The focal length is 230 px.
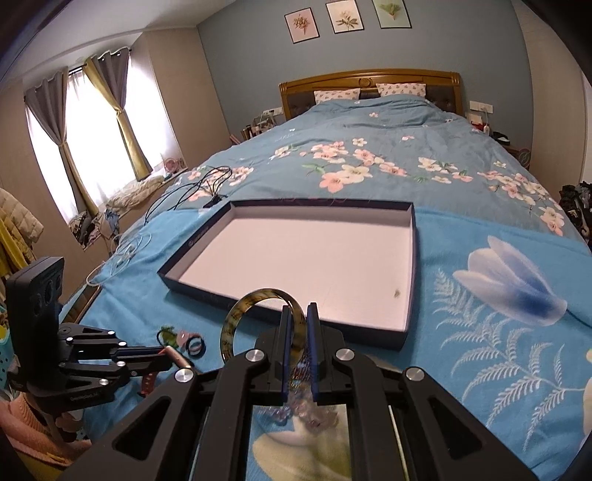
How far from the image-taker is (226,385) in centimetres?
6.2

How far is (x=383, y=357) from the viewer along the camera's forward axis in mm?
158

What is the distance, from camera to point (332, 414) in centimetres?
13.4

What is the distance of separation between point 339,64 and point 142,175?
93.36 inches

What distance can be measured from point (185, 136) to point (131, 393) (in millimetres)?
2681

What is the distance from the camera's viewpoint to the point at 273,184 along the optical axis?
590 millimetres

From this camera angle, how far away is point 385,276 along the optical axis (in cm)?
22.0

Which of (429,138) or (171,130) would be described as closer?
(429,138)

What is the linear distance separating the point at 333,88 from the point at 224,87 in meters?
1.451

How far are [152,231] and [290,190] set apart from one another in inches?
13.81

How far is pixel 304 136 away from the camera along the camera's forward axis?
0.923 meters

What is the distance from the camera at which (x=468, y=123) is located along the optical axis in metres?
1.033

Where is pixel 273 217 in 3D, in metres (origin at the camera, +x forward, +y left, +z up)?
(0.358, 0.038, 0.062)

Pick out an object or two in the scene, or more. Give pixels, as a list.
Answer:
- mottled amber bangle (258, 326)

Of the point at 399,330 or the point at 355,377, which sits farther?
the point at 399,330

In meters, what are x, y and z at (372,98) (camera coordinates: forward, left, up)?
(1.587, -0.670, 1.407)

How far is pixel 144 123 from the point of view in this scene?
1.811m

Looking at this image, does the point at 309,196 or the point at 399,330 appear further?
the point at 309,196
